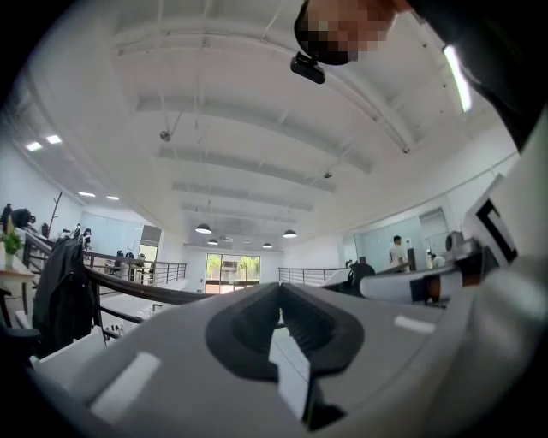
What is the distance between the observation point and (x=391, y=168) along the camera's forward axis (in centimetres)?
265.1

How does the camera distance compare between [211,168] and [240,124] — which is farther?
[211,168]

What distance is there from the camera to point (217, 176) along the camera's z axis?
349.9 cm

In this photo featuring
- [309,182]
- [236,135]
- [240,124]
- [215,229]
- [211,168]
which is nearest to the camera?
[240,124]

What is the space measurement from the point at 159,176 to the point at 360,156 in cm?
546.9

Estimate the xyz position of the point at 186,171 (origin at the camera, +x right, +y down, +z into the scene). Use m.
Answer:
(-2.595, -1.371, 3.136)

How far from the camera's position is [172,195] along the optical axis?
3714 millimetres

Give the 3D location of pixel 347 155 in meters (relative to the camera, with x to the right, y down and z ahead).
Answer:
(1.699, -1.560, 2.734)

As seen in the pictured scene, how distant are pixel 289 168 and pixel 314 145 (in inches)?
42.81

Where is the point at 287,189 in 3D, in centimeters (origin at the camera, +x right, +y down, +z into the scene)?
(33.9, -99.9, 424.0)

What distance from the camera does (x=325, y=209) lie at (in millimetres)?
4644

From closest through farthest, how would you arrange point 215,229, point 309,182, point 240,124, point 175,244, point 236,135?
1. point 240,124
2. point 236,135
3. point 309,182
4. point 175,244
5. point 215,229

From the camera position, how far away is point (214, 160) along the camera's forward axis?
9.546 feet

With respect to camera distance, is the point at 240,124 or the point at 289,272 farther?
the point at 289,272

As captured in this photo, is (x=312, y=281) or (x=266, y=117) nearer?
(x=266, y=117)

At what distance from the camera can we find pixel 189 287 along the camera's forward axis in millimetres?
4691

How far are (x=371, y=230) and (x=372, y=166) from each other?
109.44 inches

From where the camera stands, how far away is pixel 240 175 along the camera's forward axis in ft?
11.63

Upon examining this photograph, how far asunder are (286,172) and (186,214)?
4.45 m

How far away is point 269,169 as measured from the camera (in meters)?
3.42

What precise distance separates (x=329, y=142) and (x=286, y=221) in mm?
3829

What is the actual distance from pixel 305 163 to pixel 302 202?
1.97m

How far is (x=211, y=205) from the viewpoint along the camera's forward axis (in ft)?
15.32
